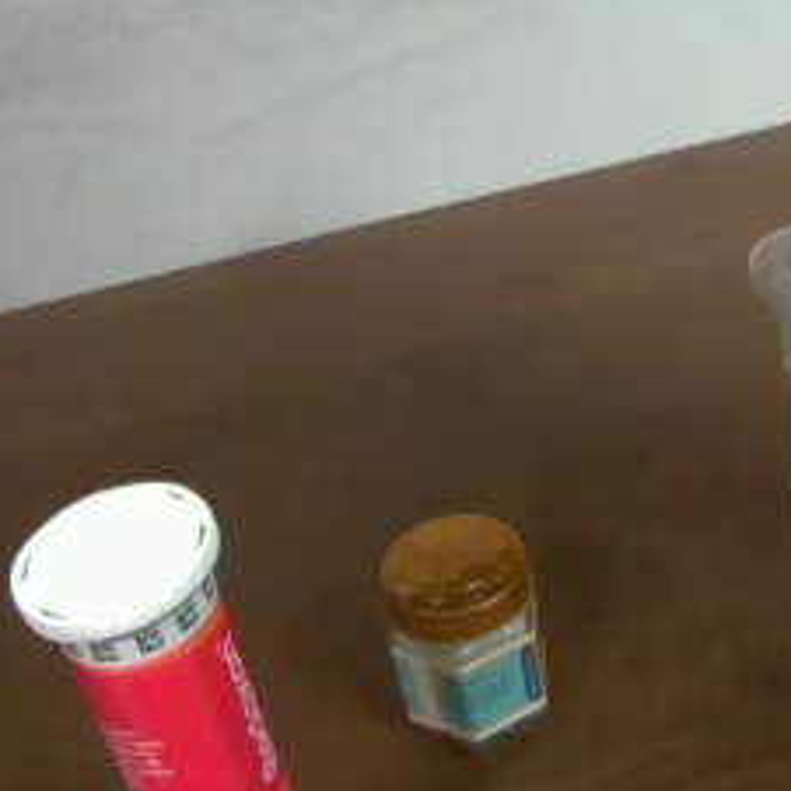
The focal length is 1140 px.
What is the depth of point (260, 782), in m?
0.198
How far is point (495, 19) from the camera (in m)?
0.597
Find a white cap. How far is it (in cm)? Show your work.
Location: (124, 551)
Edges: (16, 595), (215, 528)
Size in the image = sqrt((215 - 16)**2 + (595 - 528)**2) = 210 px
True size ~ 3.2 cm
Depth = focal length * true size / size in the image = 1140 * 3.2 / 210 = 17.4 cm
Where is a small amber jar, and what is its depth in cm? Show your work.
Location: (456, 561)
Edges: (447, 520), (482, 744)
Size in the image = sqrt((482 - 447)**2 + (744 - 520)**2) = 227 px
True size ~ 6.1 cm
Depth = focal length * true size / size in the image = 1140 * 6.1 / 227 = 30.6 cm
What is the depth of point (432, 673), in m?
0.296
